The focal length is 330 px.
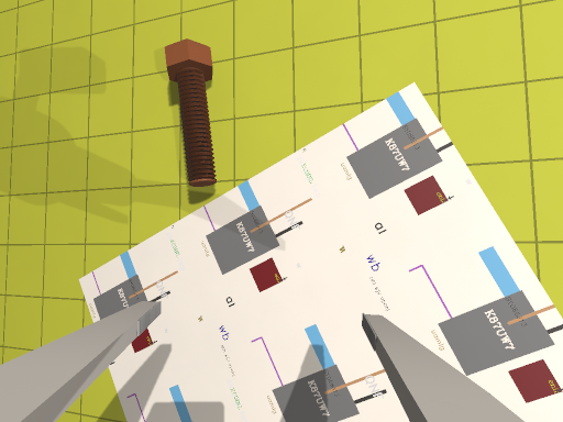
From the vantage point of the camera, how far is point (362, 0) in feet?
0.727

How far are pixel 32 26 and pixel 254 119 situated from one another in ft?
0.829

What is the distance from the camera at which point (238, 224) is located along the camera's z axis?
23.8 centimetres

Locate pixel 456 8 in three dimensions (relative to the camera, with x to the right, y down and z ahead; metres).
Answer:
(0.108, -0.125, 0.204)

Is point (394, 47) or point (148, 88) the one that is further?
point (148, 88)

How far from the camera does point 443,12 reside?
20.6 centimetres

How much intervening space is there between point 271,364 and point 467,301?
5.11 inches

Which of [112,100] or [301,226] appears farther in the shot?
[112,100]

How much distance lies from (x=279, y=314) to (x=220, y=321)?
4.5 cm

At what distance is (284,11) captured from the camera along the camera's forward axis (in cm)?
23.8

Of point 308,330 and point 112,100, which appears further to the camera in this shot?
point 112,100

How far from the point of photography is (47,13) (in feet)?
1.014

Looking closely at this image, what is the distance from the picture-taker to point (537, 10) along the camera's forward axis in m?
0.191

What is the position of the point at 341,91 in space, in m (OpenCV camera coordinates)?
(0.040, -0.080, 0.222)

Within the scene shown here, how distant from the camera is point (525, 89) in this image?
190 mm

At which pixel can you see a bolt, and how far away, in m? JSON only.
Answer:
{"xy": [194, 106], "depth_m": 0.228}

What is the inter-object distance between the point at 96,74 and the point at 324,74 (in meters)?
0.201

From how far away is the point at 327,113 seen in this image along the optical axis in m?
0.224
